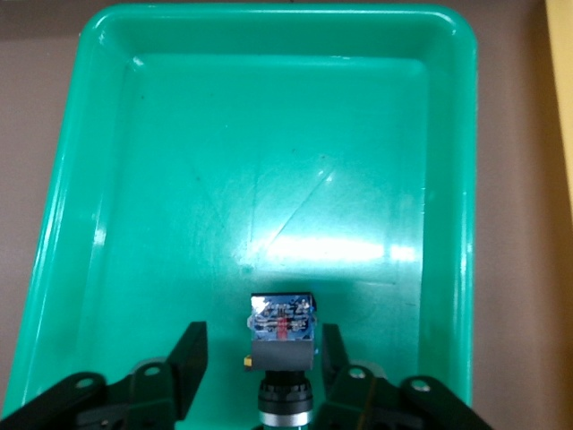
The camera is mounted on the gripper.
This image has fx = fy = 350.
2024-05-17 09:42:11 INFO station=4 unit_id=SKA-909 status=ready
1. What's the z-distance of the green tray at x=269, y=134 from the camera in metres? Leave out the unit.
0.231
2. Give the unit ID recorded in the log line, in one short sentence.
The unit ID is SKA-909.
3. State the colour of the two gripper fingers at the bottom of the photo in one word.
Black
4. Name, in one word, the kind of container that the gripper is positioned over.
Tray
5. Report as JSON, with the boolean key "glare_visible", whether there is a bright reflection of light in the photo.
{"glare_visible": true}
